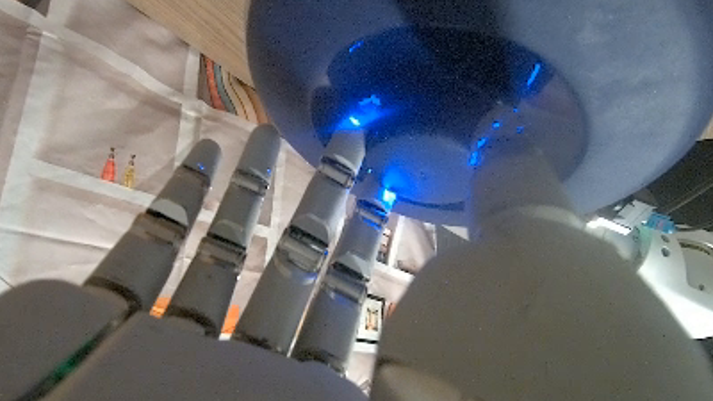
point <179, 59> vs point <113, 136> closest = Point <113, 136>.
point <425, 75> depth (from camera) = 123 millimeters.
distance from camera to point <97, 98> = 457 millimeters.
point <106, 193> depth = 447 millimeters.
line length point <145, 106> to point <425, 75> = 495 millimeters.
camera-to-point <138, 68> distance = 509 millimeters.
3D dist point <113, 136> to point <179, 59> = 158 millimeters.
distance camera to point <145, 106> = 508 millimeters.
